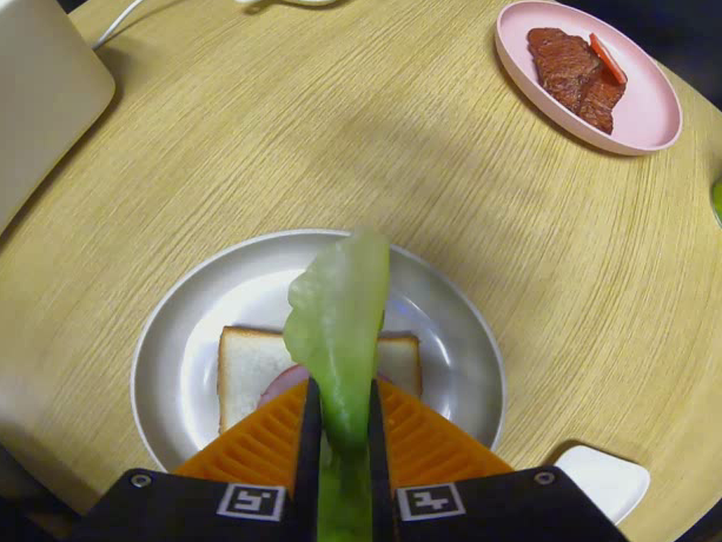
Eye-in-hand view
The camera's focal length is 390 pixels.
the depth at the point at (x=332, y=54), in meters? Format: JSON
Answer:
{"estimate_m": 0.264}
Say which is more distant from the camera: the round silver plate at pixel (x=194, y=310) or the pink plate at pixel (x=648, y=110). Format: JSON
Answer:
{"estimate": "pink plate"}
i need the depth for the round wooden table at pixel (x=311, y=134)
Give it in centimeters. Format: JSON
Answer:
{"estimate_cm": 24.3}
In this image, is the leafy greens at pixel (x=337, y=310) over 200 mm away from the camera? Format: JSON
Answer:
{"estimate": false}
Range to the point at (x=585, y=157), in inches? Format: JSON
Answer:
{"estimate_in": 9.8}
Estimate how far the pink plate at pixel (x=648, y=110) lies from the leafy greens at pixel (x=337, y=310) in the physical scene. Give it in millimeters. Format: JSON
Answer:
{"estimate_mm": 349}
